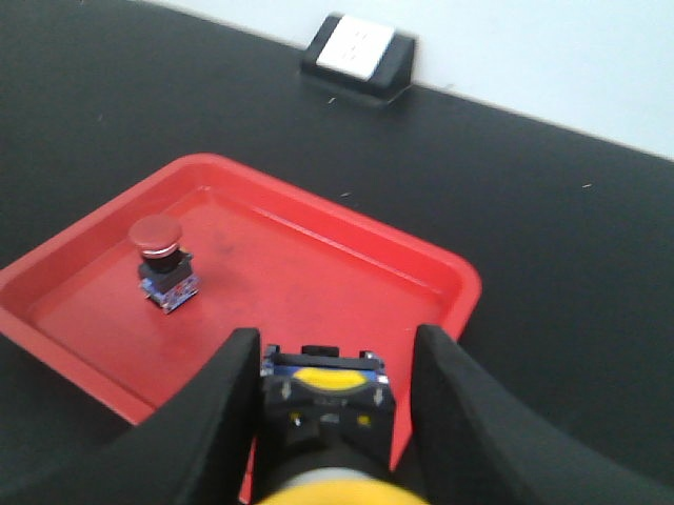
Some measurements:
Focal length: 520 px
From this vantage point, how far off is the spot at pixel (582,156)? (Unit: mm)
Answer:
approx. 663 mm
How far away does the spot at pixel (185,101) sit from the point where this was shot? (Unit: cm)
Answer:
approx. 70.0 cm
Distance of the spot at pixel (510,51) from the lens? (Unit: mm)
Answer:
approx. 692 mm
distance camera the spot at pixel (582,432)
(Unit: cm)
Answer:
approx. 37.8 cm
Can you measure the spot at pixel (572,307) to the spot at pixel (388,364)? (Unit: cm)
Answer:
approx. 18.4 cm
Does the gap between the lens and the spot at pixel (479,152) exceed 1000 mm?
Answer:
no
